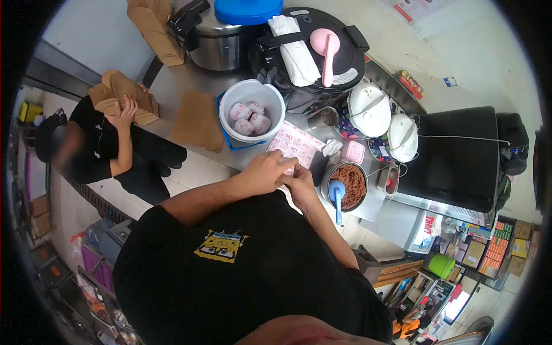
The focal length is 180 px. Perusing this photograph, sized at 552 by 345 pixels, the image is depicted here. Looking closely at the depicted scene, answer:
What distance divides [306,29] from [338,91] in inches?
10.10

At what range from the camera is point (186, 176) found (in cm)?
141.3

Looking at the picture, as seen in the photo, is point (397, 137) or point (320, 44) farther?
point (397, 137)

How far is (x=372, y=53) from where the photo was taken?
2.141ft

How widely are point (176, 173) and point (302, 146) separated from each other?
3.773 ft

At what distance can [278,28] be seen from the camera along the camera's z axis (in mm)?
379

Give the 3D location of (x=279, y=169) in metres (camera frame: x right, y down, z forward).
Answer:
(0.004, -0.001, 0.446)

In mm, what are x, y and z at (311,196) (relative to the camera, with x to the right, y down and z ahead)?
(85, 67, 441)

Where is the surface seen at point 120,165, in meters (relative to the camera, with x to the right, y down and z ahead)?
(-0.677, -0.021, 0.533)

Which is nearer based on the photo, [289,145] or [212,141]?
[212,141]

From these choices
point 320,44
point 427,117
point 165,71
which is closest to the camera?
point 320,44

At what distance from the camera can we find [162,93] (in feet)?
2.124

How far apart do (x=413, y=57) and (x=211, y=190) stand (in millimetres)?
1000

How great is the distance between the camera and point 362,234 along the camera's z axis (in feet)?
6.246

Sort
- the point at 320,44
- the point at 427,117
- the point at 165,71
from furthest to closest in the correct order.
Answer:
the point at 427,117, the point at 165,71, the point at 320,44

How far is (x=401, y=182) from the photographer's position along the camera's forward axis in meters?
0.867

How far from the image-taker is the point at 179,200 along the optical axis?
0.361 metres

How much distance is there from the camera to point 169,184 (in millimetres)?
1367

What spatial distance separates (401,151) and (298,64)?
0.668m

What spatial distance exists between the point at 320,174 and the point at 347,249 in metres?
0.486

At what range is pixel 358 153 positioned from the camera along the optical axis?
0.817 meters

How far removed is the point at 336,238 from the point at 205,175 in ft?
4.244

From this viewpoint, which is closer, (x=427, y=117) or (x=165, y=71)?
(x=165, y=71)
